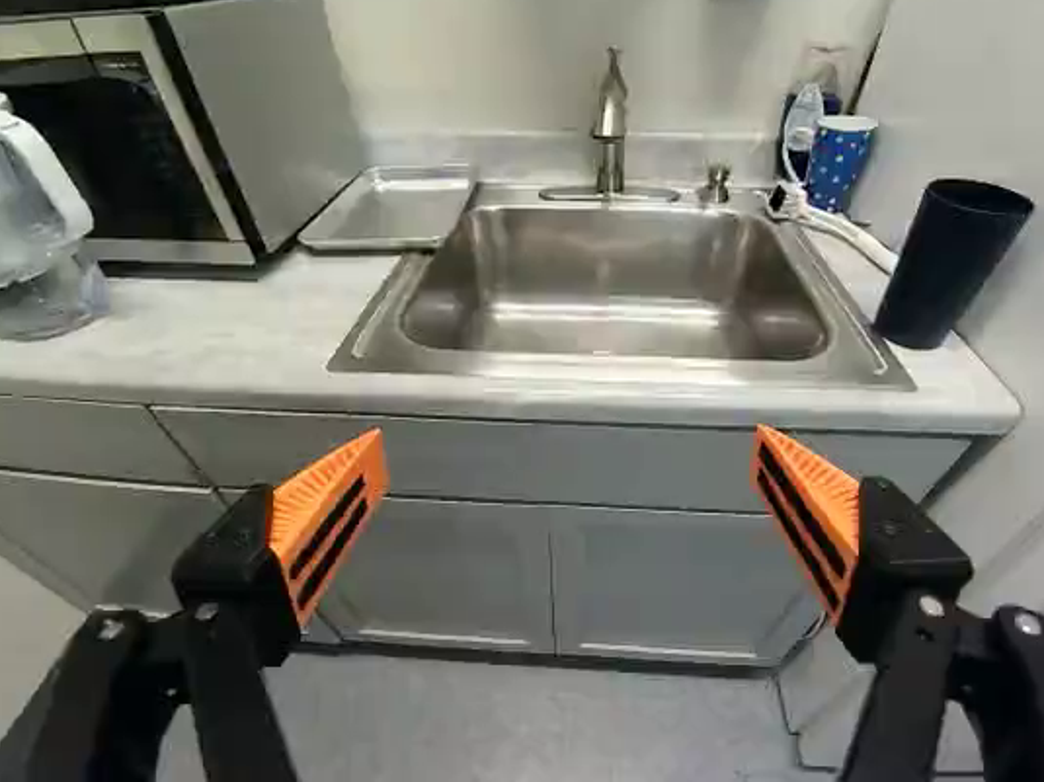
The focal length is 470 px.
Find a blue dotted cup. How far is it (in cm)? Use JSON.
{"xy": [843, 139], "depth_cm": 71.3}
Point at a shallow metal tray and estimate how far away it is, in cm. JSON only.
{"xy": [397, 207], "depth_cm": 83.7}
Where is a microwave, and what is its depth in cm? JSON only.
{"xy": [198, 119], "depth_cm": 53.0}
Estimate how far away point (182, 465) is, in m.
0.603
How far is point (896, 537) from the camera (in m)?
0.115
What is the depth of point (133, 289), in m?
0.641
